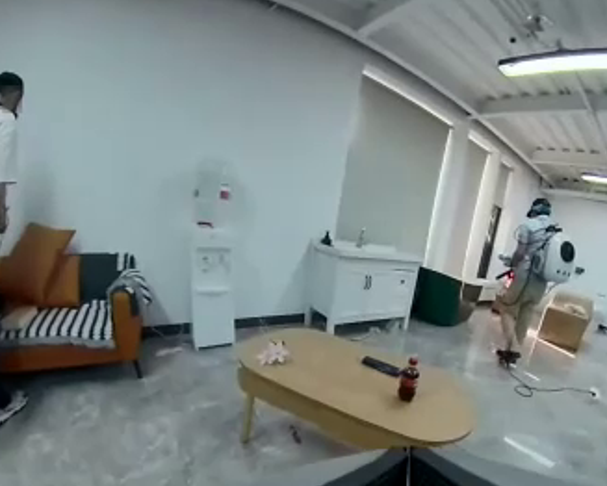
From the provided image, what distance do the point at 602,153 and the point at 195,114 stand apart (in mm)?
5037

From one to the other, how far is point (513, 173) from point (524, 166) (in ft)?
1.204

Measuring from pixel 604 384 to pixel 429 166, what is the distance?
3.230 meters

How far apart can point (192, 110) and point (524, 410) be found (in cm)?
318.5

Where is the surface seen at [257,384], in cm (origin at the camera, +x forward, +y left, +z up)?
(102.8, 20.4, -52.5)

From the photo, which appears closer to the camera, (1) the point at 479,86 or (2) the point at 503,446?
(2) the point at 503,446

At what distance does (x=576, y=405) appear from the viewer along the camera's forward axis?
117.8 cm

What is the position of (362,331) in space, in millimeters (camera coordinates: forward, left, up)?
(2592, -541, -842)

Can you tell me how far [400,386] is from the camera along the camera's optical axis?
0.833m

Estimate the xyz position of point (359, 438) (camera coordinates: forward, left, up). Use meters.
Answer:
(0.754, -0.140, -0.621)

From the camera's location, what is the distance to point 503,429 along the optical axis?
1.089 metres

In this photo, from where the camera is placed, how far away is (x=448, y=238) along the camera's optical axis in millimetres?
3459

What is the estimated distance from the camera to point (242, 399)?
1496 millimetres

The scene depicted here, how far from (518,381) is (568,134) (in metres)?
3.583

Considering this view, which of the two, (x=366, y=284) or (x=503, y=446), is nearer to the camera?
(x=503, y=446)

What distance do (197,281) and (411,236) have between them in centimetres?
247.3

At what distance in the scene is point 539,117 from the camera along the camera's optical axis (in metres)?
2.818

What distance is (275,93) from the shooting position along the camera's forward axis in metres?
2.369

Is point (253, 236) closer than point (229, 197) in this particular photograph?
No

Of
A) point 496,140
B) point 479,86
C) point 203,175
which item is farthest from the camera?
point 496,140

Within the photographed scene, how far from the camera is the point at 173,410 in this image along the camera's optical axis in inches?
53.69

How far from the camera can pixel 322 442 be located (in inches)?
45.27

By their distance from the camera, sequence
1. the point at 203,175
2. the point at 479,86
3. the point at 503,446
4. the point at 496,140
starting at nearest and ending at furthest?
the point at 503,446 < the point at 203,175 < the point at 479,86 < the point at 496,140
